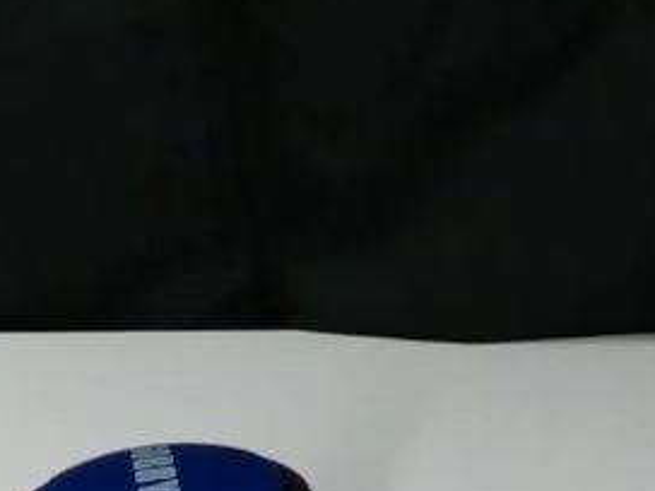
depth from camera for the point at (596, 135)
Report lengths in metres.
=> Depth: 0.548 m.
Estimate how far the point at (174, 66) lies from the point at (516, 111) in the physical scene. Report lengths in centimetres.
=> Approximately 14.1 cm.
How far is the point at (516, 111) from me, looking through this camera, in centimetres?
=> Depth: 55.2 cm.
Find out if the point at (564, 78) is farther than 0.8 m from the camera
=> no
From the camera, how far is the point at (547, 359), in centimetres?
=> Close to 55.3 cm.
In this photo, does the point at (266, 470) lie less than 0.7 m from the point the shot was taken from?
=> yes
